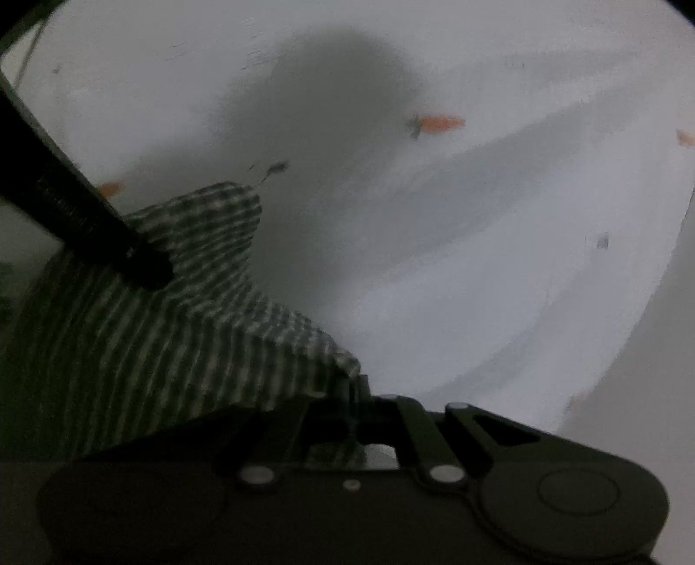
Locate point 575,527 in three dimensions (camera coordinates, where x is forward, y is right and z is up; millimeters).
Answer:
(35, 37, -38)

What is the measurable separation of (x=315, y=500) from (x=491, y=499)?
0.032 meters

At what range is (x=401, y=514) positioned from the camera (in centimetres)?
4.7

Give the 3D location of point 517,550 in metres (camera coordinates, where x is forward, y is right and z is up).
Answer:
(0.034, 0.025, -0.038)

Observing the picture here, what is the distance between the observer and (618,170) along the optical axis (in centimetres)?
29.7

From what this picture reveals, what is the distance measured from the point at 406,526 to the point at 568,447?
0.149 feet

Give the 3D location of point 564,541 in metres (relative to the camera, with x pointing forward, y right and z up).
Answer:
(0.033, 0.033, -0.038)

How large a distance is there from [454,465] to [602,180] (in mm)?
432

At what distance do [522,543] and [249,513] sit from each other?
1.78 inches

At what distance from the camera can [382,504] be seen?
4.9 centimetres

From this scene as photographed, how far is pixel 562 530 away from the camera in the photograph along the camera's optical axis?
35 mm

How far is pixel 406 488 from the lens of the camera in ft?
0.176

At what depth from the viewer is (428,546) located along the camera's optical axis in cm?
3.9

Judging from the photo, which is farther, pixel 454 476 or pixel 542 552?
pixel 454 476

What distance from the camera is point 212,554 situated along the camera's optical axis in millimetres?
34

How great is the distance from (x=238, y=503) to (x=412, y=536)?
1.19 inches

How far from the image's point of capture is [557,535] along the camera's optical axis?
0.034 m

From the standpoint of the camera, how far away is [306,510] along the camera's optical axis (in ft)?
0.154
